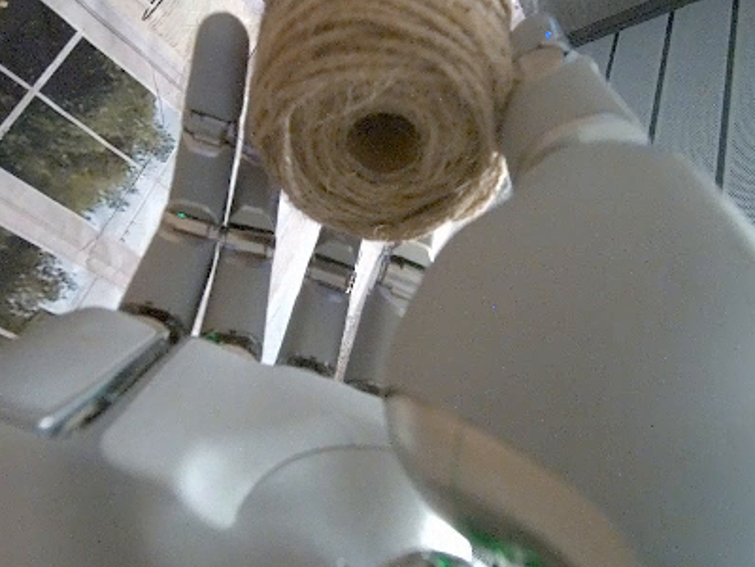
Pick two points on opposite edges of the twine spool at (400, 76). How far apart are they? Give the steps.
Actual span ≈ 5.5 cm
Edges: (251, 76), (512, 76)
Span in pixels = 512 − 251 = 261 px
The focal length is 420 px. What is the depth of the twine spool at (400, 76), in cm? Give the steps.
Distance from the camera = focal length × actual span ÷ span in pixels = 420 × 5.5 ÷ 261 = 8.9 cm
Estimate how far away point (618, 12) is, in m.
1.86
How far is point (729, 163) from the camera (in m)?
1.32
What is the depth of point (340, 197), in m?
0.10
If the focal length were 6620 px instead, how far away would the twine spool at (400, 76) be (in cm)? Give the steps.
Distance from the camera = focal length × actual span ÷ span in pixels = 6620 × 5.5 ÷ 261 = 139.5 cm
